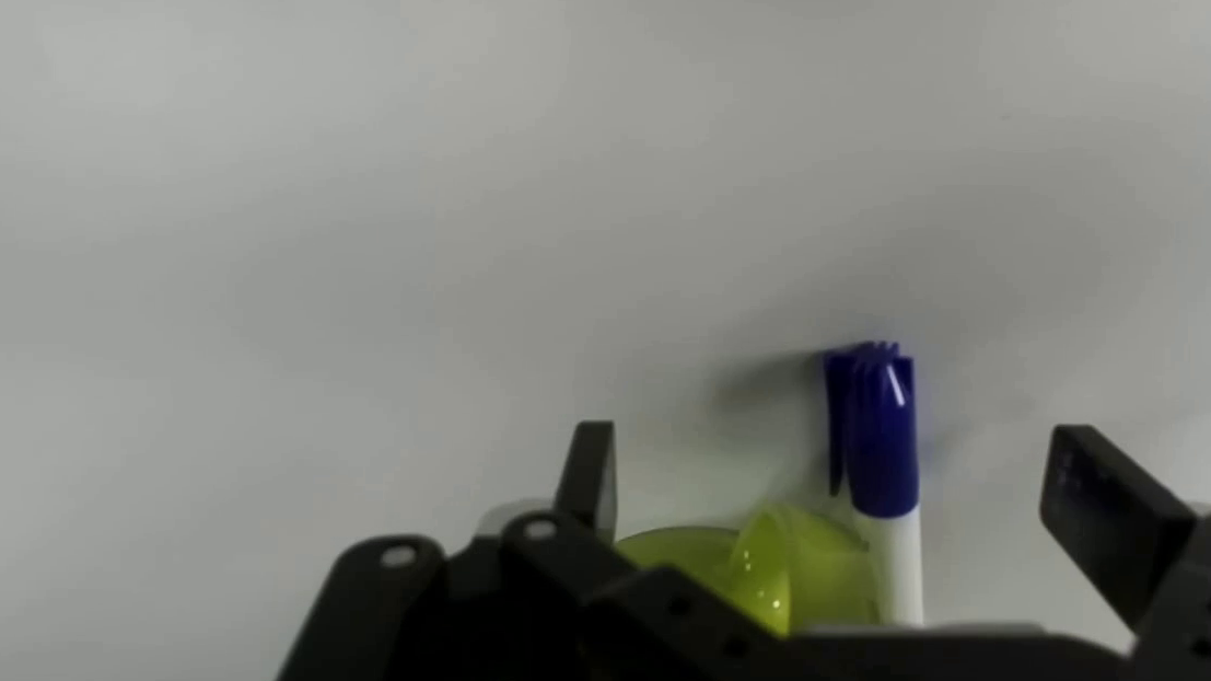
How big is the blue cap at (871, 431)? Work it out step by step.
Physical span ≈ 4.1 cm
Edges: (867, 342), (875, 517)
Span in pixels = √((875 − 867)² + (517 − 342)²) = 175 px
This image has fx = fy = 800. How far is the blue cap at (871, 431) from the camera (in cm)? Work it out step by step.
Distance from the camera = focal length × physical span ÷ span in pixels = 800 × 4.1 ÷ 175 = 18.7 cm
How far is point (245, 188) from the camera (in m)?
0.175
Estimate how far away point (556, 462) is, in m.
0.203
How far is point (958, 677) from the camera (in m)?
0.089
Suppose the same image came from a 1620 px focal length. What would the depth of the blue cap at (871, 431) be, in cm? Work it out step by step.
Distance from the camera = focal length × physical span ÷ span in pixels = 1620 × 4.1 ÷ 175 = 38.0 cm
